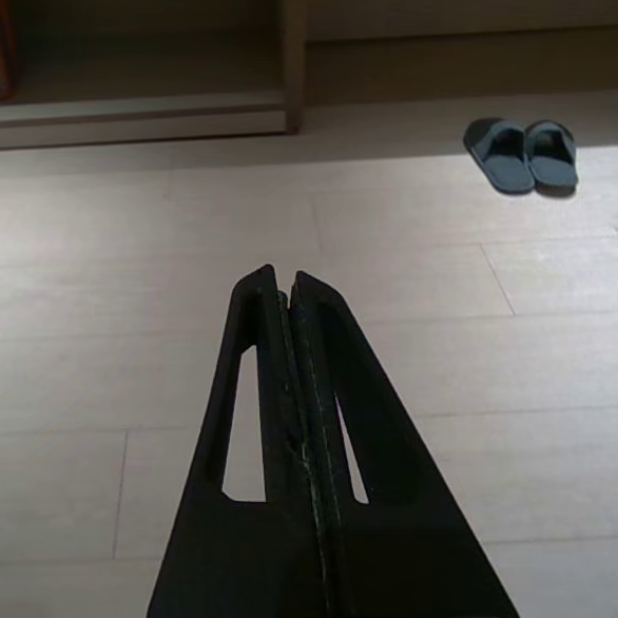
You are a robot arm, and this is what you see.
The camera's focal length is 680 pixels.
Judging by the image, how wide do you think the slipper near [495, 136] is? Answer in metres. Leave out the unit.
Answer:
0.10
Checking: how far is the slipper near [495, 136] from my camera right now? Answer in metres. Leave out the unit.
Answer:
1.40
